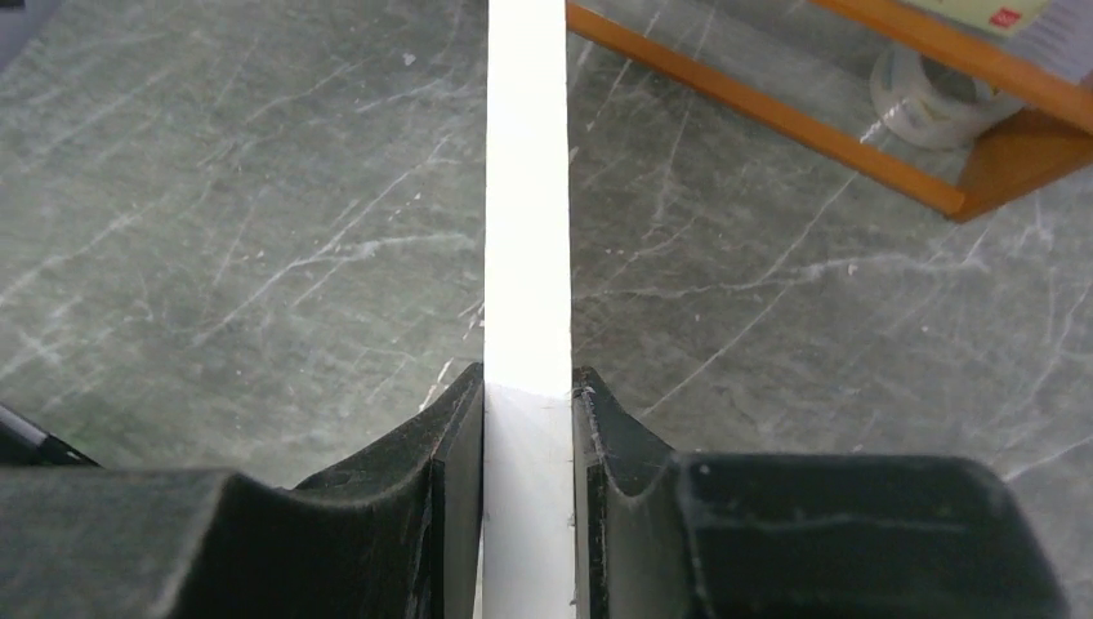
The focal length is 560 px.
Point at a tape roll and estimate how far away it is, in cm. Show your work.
Position in the image: (935, 119)
Endpoints: (872, 78), (985, 130)
Apparent span = √((985 − 872)² + (130 − 78)²) = 124 px
True span ≈ 9.8 cm
Depth = focal length × true span ÷ apparent span = 560 × 9.8 ÷ 124 = 44.3 cm
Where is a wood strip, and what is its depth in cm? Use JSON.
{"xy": [893, 173], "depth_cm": 47.3}
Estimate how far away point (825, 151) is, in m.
0.49
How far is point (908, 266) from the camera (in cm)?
47.7
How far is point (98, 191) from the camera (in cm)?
49.5
